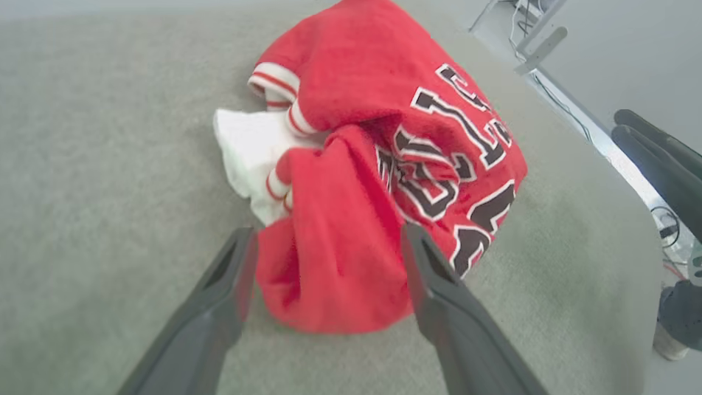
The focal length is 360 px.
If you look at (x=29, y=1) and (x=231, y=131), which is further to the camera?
(x=29, y=1)

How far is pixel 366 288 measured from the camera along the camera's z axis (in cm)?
15.8

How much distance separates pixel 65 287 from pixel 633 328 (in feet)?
1.351

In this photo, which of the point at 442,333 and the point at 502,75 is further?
the point at 502,75

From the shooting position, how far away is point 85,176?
167 mm

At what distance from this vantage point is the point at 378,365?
184mm

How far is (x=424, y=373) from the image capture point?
0.638 feet

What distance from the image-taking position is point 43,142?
0.167m

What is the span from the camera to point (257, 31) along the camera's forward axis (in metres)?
0.297

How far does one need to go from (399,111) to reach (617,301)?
29.2 cm

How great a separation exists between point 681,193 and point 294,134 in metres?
0.218

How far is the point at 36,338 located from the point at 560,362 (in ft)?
0.957

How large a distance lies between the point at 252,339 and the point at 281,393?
25mm

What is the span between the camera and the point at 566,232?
339 mm

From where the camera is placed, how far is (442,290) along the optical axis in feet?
0.265

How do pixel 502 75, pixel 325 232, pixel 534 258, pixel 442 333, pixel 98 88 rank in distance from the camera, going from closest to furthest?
pixel 442 333 < pixel 325 232 < pixel 98 88 < pixel 534 258 < pixel 502 75

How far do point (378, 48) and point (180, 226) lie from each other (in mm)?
145

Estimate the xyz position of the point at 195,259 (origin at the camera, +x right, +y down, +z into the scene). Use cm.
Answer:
(-7.3, 2.9, 16.8)

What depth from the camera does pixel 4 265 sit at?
5.27 inches

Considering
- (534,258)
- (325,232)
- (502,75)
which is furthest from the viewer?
(502,75)

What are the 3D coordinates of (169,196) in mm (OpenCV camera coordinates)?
(-91, 0, 179)

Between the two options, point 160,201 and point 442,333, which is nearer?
point 442,333

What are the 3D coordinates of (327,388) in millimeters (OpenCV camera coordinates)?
(-11, 85, 167)
